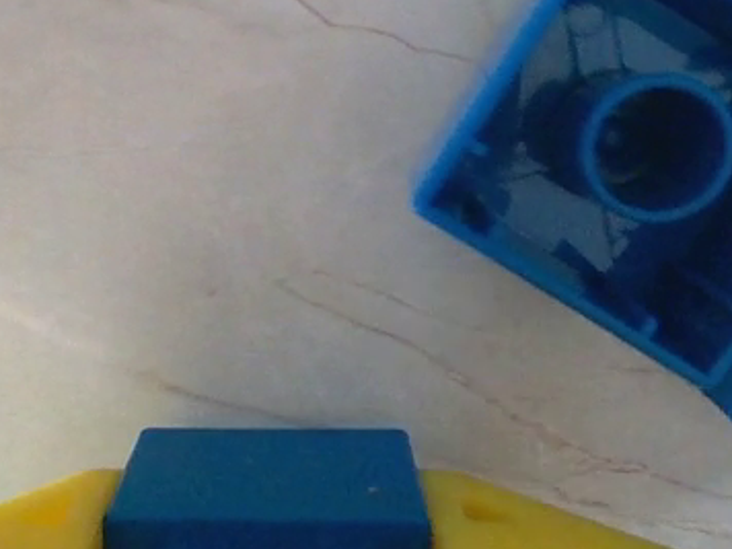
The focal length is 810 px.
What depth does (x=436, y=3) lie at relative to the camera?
0.298 ft

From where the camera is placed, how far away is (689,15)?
0.09 meters

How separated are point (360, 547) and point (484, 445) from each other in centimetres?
3.0

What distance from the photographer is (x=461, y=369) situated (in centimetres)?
10.2

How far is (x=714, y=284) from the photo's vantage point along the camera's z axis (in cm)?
8.0

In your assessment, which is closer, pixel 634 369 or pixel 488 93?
pixel 488 93

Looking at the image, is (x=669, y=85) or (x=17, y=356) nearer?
(x=669, y=85)

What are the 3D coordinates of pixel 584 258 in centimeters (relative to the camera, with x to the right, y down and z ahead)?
(2.4, -0.2, 9.4)

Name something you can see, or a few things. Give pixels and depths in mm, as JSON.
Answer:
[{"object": "upturned blue lego", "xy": [665, 157], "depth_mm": 80}]

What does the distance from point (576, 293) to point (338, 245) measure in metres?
0.03

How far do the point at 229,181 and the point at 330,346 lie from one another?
0.078 feet

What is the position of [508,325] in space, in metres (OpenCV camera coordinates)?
(0.017, 0.006, 0.100)

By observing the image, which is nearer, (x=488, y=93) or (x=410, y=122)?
(x=488, y=93)

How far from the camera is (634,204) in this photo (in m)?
0.08

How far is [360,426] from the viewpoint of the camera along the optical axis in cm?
10.4

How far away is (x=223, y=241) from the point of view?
0.321 feet

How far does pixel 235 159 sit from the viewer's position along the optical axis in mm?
95

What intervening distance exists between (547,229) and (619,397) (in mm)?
23
